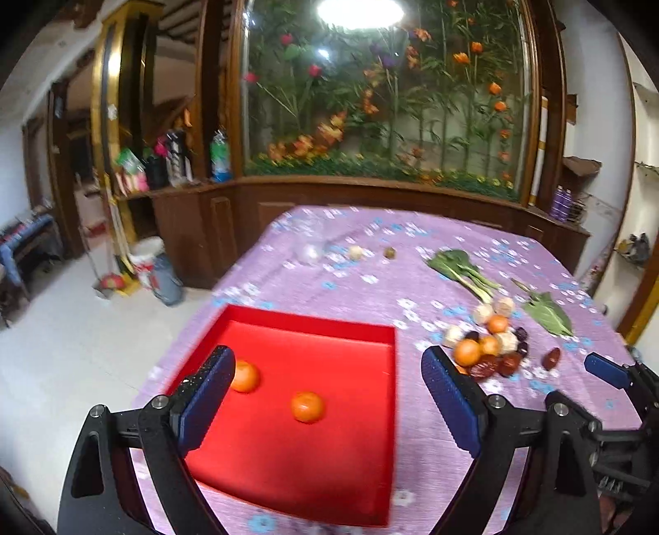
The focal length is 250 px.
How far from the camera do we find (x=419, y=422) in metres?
0.22

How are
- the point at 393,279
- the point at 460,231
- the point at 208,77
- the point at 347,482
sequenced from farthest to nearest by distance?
the point at 208,77 → the point at 460,231 → the point at 393,279 → the point at 347,482

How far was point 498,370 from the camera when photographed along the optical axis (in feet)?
0.86

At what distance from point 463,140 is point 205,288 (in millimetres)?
1942

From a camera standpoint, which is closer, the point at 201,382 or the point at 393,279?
the point at 201,382

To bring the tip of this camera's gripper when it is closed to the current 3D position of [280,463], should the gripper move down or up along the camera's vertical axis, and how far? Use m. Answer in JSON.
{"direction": "down", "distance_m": 0.138}

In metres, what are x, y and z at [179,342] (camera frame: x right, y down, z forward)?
(-0.212, 0.093, 0.306)

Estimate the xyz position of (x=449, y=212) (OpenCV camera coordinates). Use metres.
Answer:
(0.700, -0.374, 1.311)

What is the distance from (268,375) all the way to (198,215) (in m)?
1.37

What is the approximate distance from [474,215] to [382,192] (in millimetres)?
581

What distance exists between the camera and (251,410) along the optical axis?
0.766 ft

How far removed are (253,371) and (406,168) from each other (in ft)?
4.51

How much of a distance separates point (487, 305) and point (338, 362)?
0.26 m

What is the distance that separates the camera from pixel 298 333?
0.34m

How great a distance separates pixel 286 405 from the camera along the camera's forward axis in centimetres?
24.3

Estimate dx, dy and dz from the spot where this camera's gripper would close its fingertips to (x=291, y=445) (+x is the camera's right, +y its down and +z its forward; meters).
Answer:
(-0.036, 0.127, 0.073)

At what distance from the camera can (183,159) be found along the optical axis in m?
1.41

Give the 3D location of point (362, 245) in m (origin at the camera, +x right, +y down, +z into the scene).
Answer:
(0.078, -0.074, 0.575)

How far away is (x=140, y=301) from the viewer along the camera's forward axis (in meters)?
1.51

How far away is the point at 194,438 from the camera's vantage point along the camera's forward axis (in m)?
0.06

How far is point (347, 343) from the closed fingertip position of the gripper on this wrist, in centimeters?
20.1

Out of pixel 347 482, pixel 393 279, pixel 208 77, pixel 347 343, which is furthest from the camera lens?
pixel 208 77

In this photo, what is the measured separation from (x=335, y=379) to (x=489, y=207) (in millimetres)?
1458

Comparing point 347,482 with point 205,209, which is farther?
point 205,209

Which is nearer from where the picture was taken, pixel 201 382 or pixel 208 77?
pixel 201 382

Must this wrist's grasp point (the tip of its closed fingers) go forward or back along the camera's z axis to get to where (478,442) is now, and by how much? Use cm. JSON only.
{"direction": "back", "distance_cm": 7.7}

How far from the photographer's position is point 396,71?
988 mm
